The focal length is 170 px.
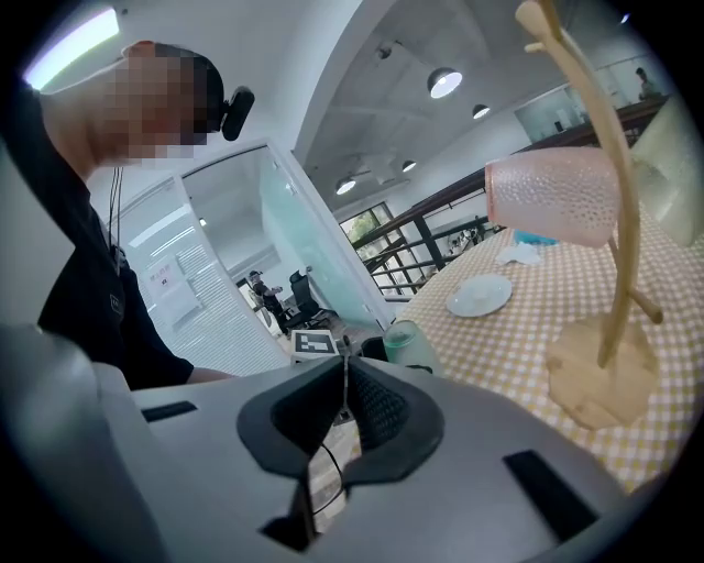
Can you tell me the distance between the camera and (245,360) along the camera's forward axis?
1.119 meters

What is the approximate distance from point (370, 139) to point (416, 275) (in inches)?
210.73

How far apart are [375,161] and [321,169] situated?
1.511 m

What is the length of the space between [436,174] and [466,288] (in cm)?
698.6

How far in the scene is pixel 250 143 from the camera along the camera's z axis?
1.244m

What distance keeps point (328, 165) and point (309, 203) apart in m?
3.619

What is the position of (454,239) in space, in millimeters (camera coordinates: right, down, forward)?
(4417, -1568, 6150)

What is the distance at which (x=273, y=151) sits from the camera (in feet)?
4.437

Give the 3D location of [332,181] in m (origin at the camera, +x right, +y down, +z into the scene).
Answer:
(-0.509, -3.033, 4.881)

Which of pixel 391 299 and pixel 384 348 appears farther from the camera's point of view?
pixel 391 299

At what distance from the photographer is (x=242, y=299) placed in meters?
1.149

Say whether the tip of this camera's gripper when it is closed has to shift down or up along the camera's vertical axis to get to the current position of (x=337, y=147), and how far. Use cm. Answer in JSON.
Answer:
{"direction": "up", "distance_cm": 339.7}

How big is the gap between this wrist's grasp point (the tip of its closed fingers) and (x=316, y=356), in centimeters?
9.3

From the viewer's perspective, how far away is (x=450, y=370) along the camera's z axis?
9.00 inches

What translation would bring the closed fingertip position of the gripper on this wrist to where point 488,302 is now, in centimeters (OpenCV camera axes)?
(29.7, 0.1, 17.5)

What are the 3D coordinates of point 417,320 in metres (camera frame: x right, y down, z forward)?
(0.177, 0.113, 0.403)

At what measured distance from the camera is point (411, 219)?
108.9cm

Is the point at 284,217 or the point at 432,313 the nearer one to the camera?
the point at 432,313

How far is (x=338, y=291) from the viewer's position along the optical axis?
2.097 m

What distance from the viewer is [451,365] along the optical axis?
234mm

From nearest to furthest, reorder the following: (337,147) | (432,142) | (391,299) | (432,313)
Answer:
(432,313), (391,299), (337,147), (432,142)

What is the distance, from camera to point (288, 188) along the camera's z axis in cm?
151.2

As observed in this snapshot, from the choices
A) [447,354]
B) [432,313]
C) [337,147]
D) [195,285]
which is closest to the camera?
[447,354]

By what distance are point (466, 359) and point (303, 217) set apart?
1737 mm

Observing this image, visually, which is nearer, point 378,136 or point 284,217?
point 284,217

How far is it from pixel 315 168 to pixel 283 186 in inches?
121.25

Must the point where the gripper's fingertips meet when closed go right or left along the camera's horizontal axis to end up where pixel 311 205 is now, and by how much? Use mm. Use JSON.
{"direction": "left", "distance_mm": 342}
